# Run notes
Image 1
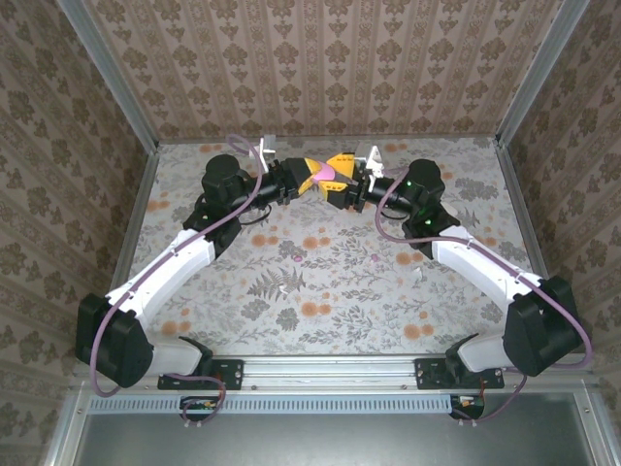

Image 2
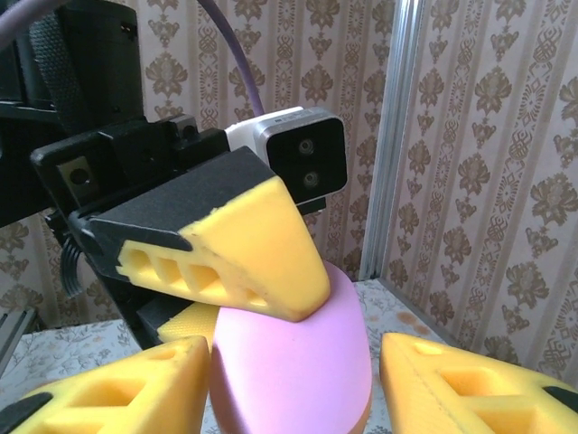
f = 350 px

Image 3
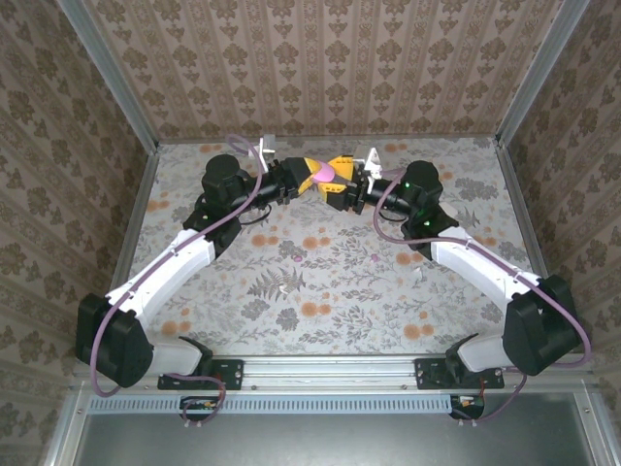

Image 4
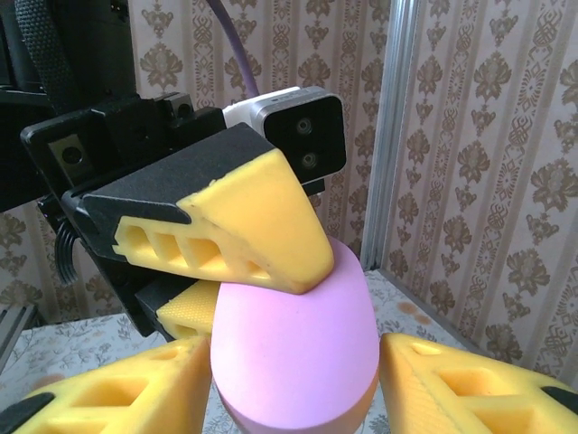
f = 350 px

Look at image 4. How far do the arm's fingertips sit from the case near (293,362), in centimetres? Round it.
2 cm.
